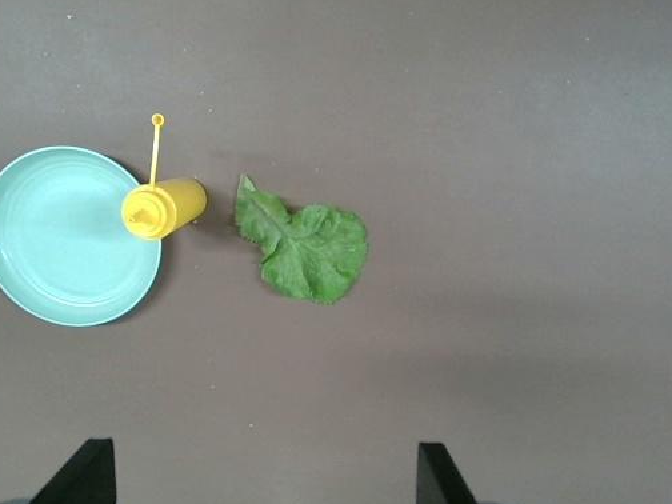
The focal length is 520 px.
Looking through the camera, pixel 480,359 is about 24.4 inches away.
By my estimate, pixel 352,440 is 24.8 inches from the camera.
Measured from the camera, pixel 486,34 is 21.8 inches away.
In this image, the depth of pixel 447,162 is roughly 22.7 inches.
In camera coordinates, pixel 600,363 has a depth of 24.7 inches.
